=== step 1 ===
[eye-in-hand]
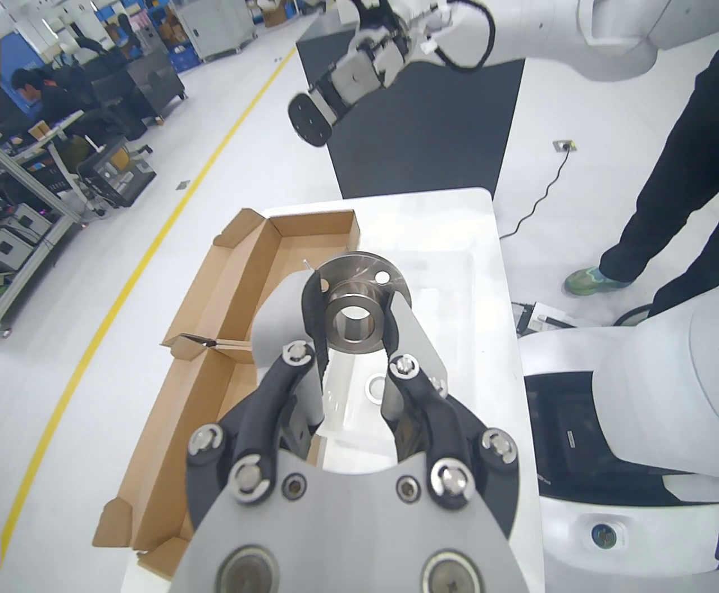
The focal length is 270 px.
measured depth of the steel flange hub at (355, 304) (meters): 0.131
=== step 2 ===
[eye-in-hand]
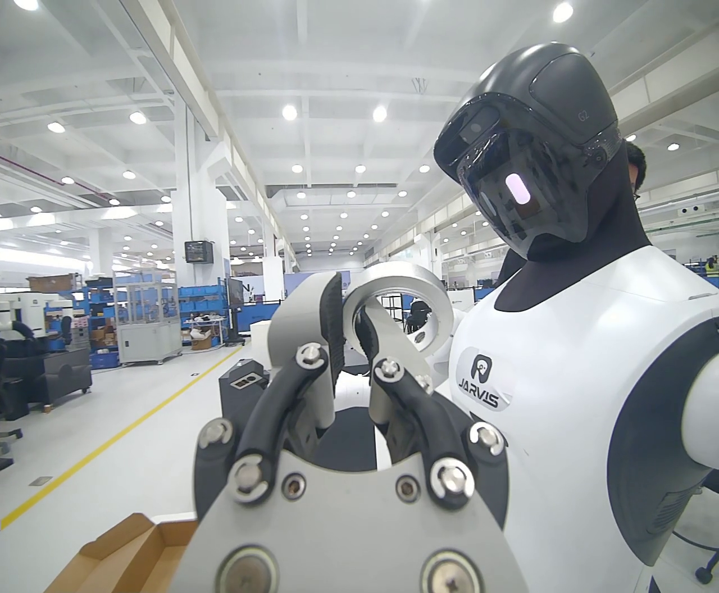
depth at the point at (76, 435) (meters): 2.501
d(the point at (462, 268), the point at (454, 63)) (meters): 5.441
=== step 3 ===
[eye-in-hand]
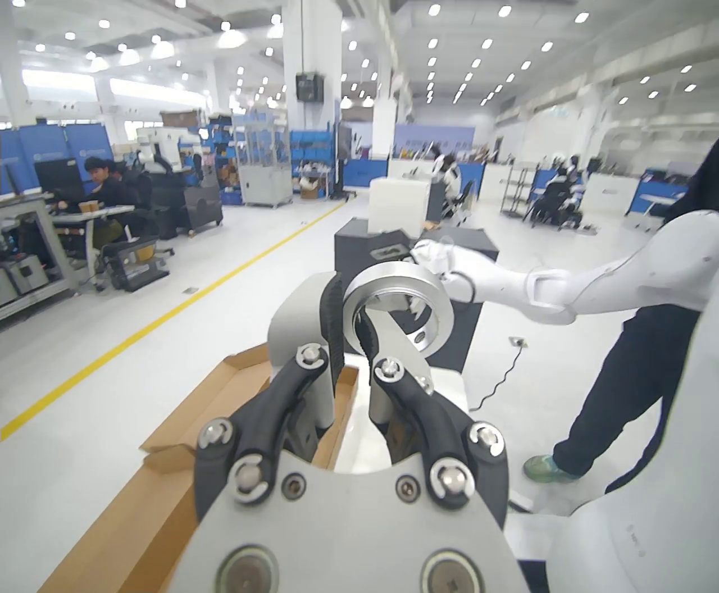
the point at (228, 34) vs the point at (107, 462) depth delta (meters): 4.499
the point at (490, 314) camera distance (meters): 2.479
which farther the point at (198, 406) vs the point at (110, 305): point at (110, 305)
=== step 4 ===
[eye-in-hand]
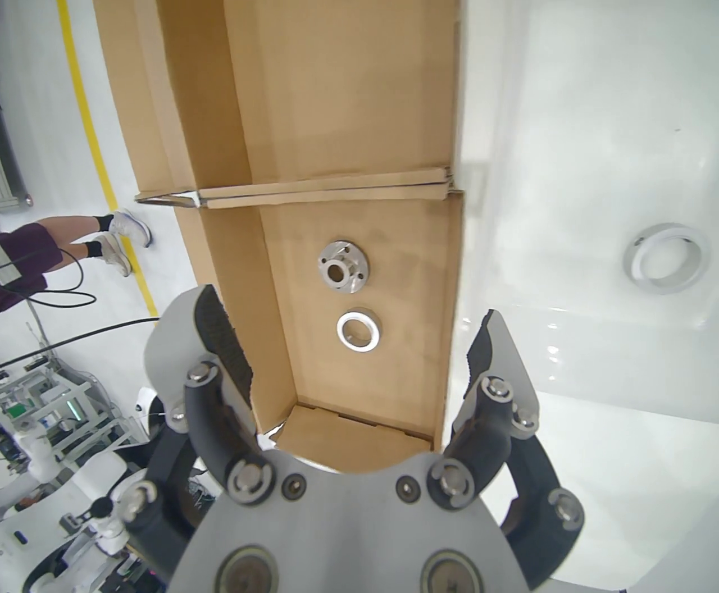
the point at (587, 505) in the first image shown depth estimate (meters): 0.512
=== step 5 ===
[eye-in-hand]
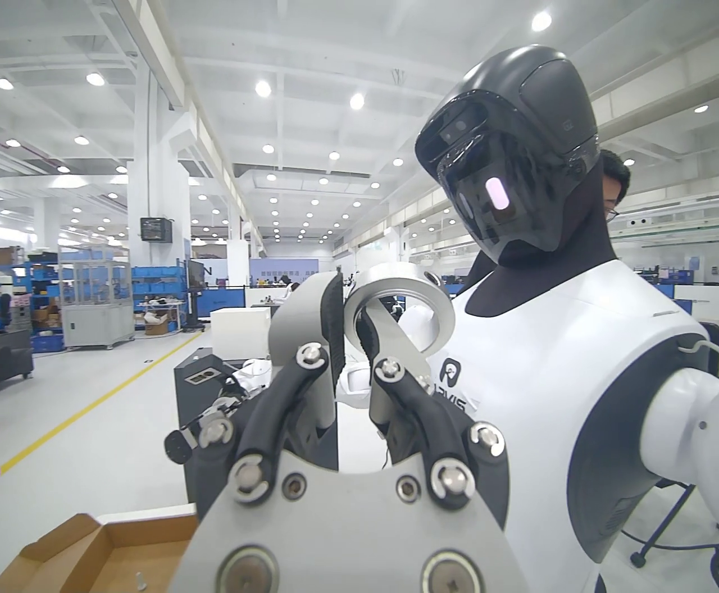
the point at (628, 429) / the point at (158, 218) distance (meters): 6.719
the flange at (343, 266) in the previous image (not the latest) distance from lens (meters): 0.257
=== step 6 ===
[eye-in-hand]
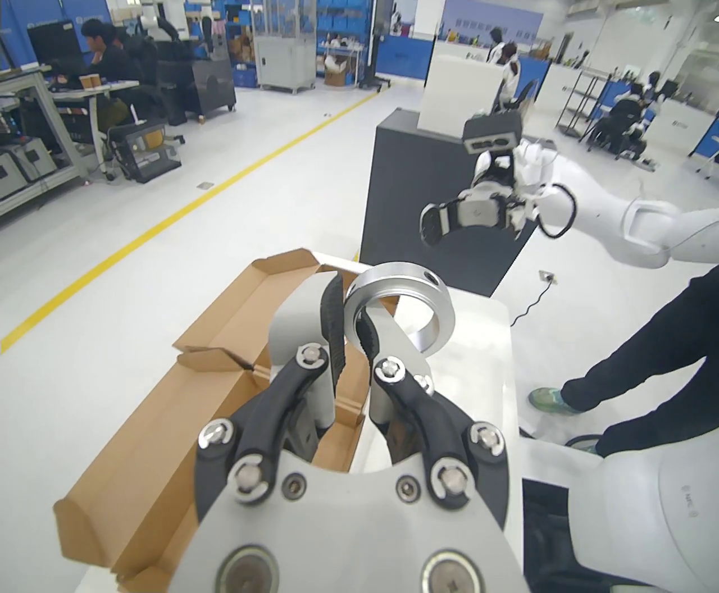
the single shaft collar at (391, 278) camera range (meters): 0.116
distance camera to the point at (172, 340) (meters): 1.350
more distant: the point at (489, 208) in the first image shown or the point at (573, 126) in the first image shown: point at (573, 126) in the first image shown
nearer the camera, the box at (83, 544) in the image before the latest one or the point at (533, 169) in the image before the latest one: point at (533, 169) in the image before the latest one
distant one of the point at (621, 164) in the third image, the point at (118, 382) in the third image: point at (621, 164) in the third image
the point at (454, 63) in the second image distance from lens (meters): 4.176
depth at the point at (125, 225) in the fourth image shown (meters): 1.469
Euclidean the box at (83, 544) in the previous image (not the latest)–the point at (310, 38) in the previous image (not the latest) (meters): 5.581
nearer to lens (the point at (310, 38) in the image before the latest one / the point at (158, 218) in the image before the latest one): point at (310, 38) in the image before the latest one
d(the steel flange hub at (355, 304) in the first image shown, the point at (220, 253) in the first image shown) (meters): 0.739
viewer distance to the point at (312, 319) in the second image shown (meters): 0.098
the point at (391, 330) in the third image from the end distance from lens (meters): 0.288
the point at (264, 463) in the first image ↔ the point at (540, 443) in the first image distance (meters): 0.892
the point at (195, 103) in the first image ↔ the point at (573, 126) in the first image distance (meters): 4.389
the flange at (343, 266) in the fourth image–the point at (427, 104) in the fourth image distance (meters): 0.145
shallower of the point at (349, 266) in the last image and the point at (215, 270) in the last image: point at (349, 266) in the last image
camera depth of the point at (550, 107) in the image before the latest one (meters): 0.238
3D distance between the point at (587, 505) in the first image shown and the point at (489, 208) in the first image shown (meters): 0.667
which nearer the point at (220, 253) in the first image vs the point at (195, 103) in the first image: point at (220, 253) in the first image
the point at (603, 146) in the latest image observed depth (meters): 4.352
